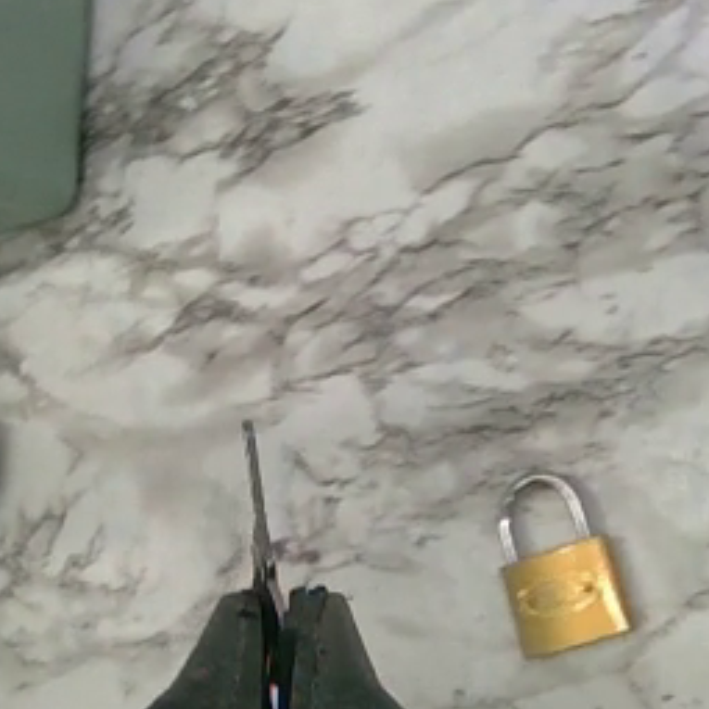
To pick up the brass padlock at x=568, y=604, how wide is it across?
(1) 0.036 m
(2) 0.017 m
(1)

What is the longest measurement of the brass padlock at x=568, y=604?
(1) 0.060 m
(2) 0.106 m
(1)

